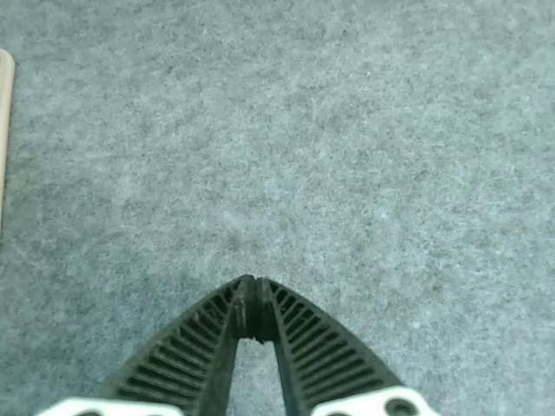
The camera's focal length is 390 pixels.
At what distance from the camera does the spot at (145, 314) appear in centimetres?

16.8

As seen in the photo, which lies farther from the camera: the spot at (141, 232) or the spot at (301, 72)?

spot at (301, 72)

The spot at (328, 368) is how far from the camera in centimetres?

8.7

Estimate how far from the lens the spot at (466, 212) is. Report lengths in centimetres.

18.1

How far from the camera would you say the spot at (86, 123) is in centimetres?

20.6

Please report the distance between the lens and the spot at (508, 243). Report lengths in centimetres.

17.5

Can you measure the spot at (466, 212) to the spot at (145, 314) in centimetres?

15.1

